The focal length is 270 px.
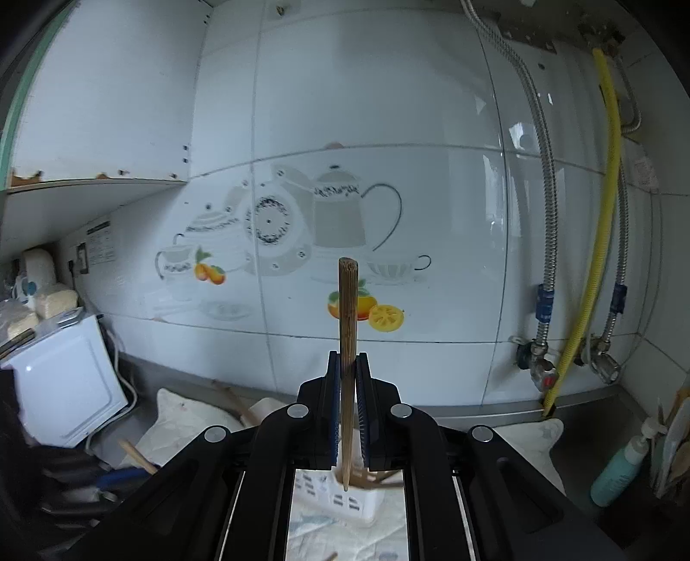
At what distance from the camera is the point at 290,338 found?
0.38 metres

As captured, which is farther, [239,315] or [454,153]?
[239,315]

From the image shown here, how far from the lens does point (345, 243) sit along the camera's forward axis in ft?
1.07

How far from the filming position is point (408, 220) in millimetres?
302

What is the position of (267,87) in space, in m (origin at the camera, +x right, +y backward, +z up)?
(-0.109, -0.284, 0.294)

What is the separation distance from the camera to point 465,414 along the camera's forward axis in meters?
0.34

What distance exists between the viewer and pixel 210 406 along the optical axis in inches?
16.59

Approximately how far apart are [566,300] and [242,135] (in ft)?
1.68

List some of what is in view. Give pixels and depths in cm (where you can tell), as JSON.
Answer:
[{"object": "teal bottle", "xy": [616, 471]}, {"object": "tiled wall", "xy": [345, 193], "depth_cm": 30.8}, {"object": "holder", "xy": [345, 501], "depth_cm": 25.4}, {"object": "yellow hose", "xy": [604, 216]}, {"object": "white appliance", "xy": [64, 379]}]

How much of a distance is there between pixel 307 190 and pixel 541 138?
0.29m

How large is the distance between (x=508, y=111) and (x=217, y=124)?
1.350ft

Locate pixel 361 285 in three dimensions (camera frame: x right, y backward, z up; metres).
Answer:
(0.022, -0.335, 0.011)

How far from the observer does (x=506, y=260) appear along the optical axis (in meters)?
0.29

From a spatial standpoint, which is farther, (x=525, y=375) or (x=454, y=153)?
(x=525, y=375)

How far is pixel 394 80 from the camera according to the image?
0.828 feet

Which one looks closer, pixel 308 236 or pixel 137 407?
pixel 308 236

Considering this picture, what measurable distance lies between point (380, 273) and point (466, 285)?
4.34 inches

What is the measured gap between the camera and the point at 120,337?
0.50m
